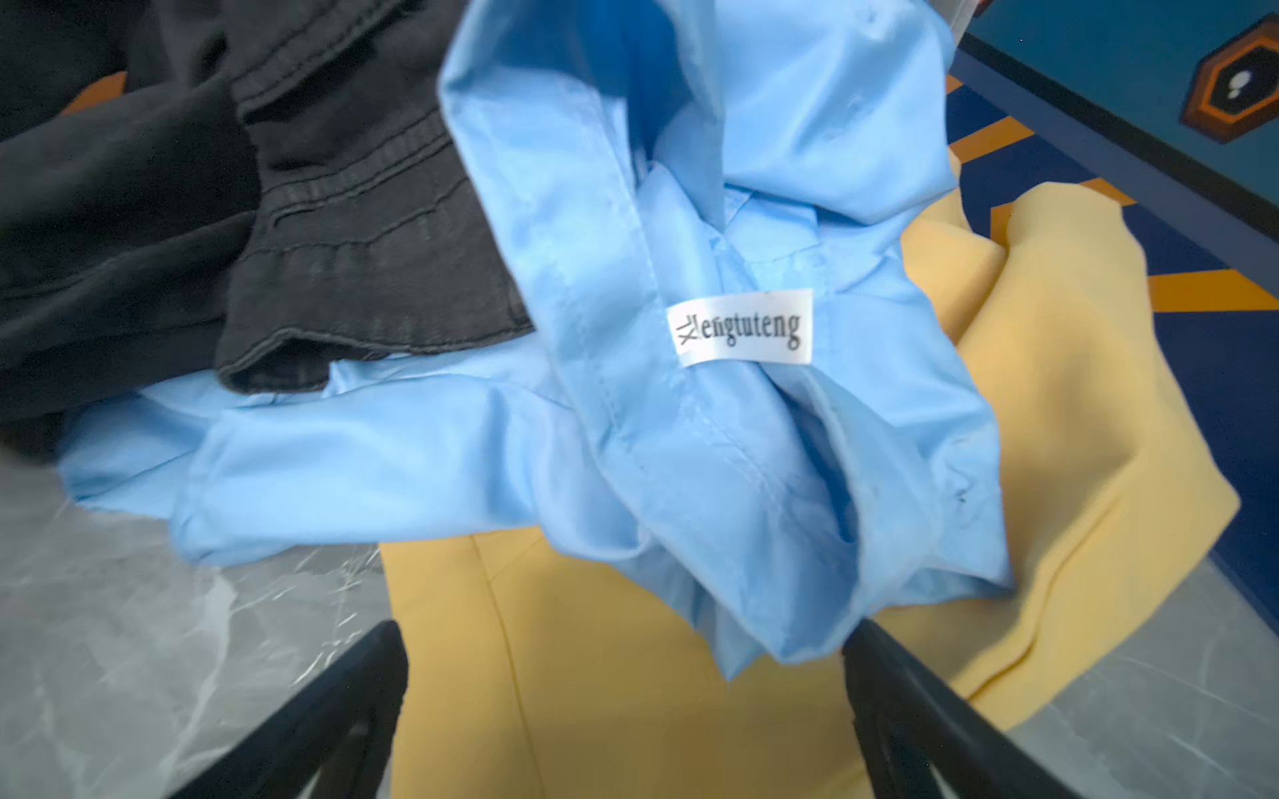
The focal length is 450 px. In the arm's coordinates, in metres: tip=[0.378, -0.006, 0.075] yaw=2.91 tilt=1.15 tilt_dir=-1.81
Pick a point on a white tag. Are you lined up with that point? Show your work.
White tag: at (735, 325)
Where the gripper would land if lowered straight down: (616, 676)
Gap right in the image ≈ 0.027 m
Gap up in the image ≈ 0.059 m
Image right, in the arm's axes = (cos(yaw), sin(yaw)) = (cos(2.91), sin(2.91)) = (-0.973, 0.230)
Image up, in the arm's axes = (-sin(yaw), cos(yaw)) = (-0.230, -0.973)
Move = gap right × image right + gap up × image up = 0.027 × (-0.973, 0.230) + 0.059 × (-0.230, -0.973) = (-0.040, -0.051) m
New position = tip + move = (0.378, -0.006) + (-0.040, -0.051) = (0.338, -0.057) m
Distance to move = √((-0.040)² + (-0.051)²) = 0.065 m
Lined up (within 0.02 m)? 0.065 ≥ 0.02, so no
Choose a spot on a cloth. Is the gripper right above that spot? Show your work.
Cloth: at (570, 694)
Where the gripper would land if lowered straight down: (616, 676)
Gap right in the image ≈ -0.013 m
Gap up in the image ≈ -0.004 m
Image right, in the arm's axes = (cos(yaw), sin(yaw)) = (cos(2.91), sin(2.91)) = (-0.973, 0.230)
Image up, in the arm's axes = (-sin(yaw), cos(yaw)) = (-0.230, -0.973)
Move = gap right × image right + gap up × image up = -0.013 × (-0.973, 0.230) + (-0.004) × (-0.230, -0.973) = (0.014, 0.001) m
New position = tip + move = (0.378, -0.006) + (0.014, 0.001) = (0.392, -0.005) m
Distance to move = √(0.014² + 0.001²) = 0.014 m
Lined up (within 0.02 m)? 0.014 < 0.02, so yes
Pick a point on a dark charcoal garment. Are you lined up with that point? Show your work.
Dark charcoal garment: at (317, 251)
Where the gripper would land if lowered straight down: (616, 676)
Gap right in the image ≈ -0.104 m
Gap up in the image ≈ 0.110 m
Image right, in the arm's axes = (cos(yaw), sin(yaw)) = (cos(2.91), sin(2.91)) = (-0.973, 0.230)
Image up, in the arm's axes = (-sin(yaw), cos(yaw)) = (-0.230, -0.973)
Move = gap right × image right + gap up × image up = -0.104 × (-0.973, 0.230) + 0.110 × (-0.230, -0.973) = (0.076, -0.131) m
New position = tip + move = (0.378, -0.006) + (0.076, -0.131) = (0.454, -0.137) m
Distance to move = √(0.076² + (-0.131)²) = 0.151 m
Lined up (within 0.02 m)? 0.151 ≥ 0.02, so no
